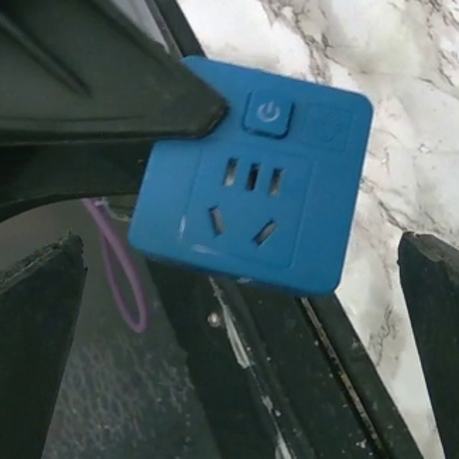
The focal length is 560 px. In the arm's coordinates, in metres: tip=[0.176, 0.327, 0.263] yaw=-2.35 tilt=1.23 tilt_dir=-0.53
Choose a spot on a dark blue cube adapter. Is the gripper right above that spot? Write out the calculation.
Dark blue cube adapter: pixel (249, 202)
Spot straight below the gripper: (245, 247)
Offset right in the picture ≈ 0.003 m
Offset up in the picture ≈ 0.011 m
Picture right, in the arm's axes = (cos(yaw), sin(yaw)) = (cos(-2.35), sin(-2.35)) = (-0.703, -0.711)
Picture up, in the arm's axes = (-sin(yaw), cos(yaw)) = (0.711, -0.703)
Move = offset right × picture right + offset up × picture up = 0.003 × (-0.703, -0.711) + 0.011 × (0.711, -0.703) = (0.006, -0.010) m
Target = tip + move = (0.176, 0.327) + (0.006, -0.010) = (0.182, 0.317) m
Length of the move = √(0.006² + (-0.010)²) = 0.012 m
Lined up (within 0.02 m)? 0.012 < 0.02, so yes
